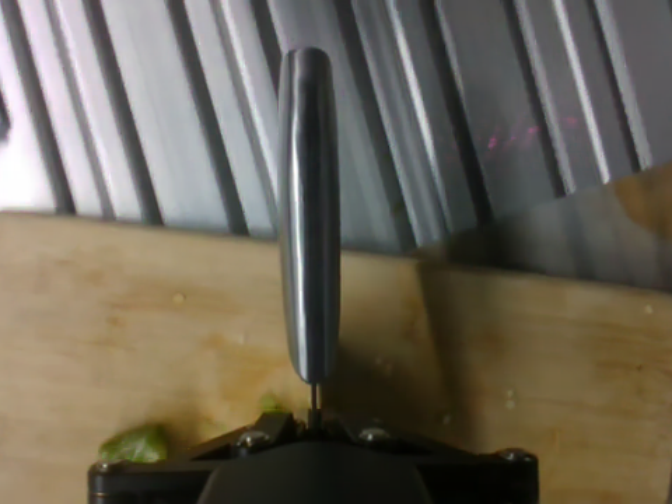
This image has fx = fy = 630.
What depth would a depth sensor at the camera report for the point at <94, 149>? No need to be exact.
31cm
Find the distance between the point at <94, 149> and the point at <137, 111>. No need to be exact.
3cm
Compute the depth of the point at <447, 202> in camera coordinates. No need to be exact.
31cm
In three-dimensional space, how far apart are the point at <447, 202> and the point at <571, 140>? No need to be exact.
7cm
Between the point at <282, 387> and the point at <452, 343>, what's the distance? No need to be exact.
8cm
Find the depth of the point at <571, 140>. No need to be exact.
31cm
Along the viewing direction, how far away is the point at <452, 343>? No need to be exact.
30cm
